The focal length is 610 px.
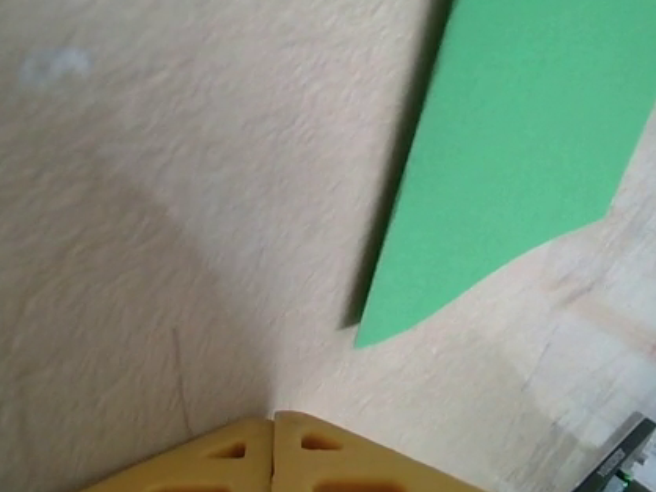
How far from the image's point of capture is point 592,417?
0.338 metres

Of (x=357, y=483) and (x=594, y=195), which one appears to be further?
(x=594, y=195)

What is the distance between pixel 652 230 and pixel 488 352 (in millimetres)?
97

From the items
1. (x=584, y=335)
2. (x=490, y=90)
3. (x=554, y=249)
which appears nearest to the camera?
(x=490, y=90)

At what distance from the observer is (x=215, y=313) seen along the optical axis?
72 mm

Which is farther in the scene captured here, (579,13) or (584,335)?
(584,335)

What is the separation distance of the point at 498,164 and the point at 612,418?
1.160 feet

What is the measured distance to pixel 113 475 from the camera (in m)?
0.074

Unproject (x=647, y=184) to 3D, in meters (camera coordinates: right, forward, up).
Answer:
(0.091, 0.185, 0.018)

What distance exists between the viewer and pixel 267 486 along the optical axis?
2.79 inches

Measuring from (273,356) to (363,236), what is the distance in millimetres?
21

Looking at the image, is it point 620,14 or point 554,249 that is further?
point 554,249

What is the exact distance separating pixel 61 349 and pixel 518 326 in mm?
129

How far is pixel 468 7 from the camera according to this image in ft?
0.256

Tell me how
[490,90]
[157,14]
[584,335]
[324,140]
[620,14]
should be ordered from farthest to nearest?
[584,335], [620,14], [490,90], [324,140], [157,14]

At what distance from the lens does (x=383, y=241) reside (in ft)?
0.302

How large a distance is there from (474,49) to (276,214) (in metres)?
0.037

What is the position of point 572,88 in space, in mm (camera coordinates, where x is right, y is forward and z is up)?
(45, 116, 29)

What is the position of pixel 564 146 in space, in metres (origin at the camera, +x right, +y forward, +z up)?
(0.047, 0.126, 0.020)

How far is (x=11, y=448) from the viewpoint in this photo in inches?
2.35

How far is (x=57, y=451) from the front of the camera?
0.065m

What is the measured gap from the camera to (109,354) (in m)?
0.063
